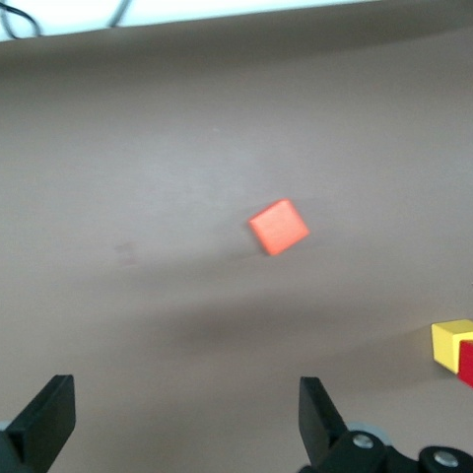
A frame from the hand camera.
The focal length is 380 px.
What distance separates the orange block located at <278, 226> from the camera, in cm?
Roughly 44.1 cm
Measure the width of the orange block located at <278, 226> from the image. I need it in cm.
Roughly 5.3 cm
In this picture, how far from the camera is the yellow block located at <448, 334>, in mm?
Roughly 470 mm
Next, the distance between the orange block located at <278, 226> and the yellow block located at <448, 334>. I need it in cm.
Roughly 25.6 cm
